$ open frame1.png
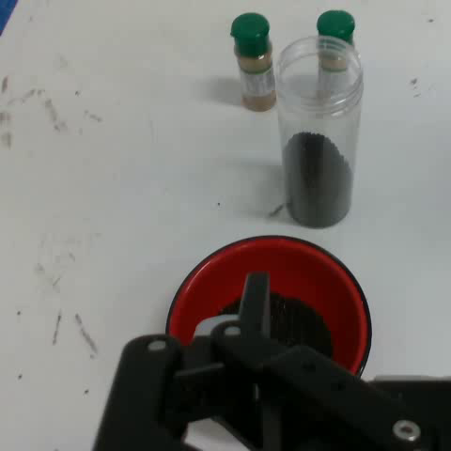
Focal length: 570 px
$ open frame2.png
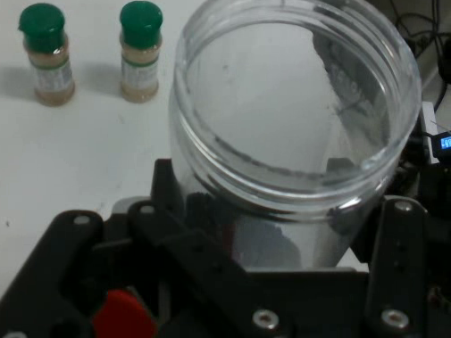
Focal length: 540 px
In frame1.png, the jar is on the right.
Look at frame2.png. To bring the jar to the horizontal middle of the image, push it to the right.
